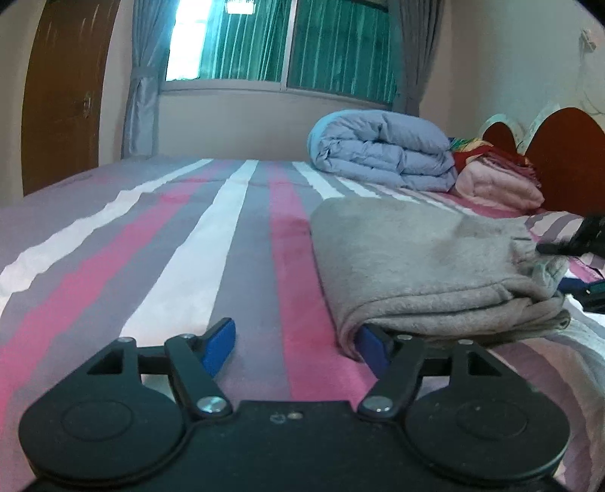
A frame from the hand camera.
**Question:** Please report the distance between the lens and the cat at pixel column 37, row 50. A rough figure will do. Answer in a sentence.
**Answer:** This image doesn't seem to have a cat in it.

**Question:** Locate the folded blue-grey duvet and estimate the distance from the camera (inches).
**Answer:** column 385, row 151, 34 inches

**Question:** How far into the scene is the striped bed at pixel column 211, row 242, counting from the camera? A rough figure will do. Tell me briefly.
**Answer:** Approximately 11 inches.

